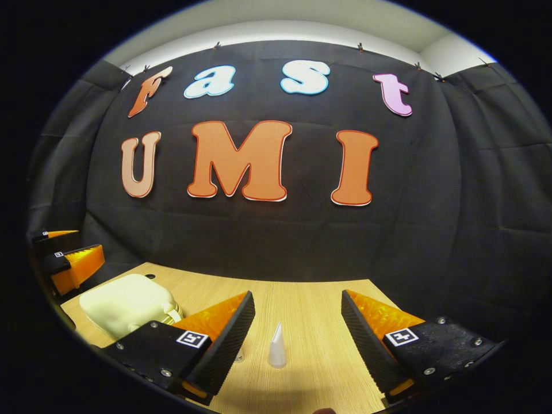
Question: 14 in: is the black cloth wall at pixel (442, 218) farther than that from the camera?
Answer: yep

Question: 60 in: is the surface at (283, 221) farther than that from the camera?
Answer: nope

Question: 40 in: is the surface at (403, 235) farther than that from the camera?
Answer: nope

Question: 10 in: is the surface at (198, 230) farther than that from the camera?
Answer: yep

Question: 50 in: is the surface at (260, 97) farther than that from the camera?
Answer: nope

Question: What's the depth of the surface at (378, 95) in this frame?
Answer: Depth: 52.1 cm.

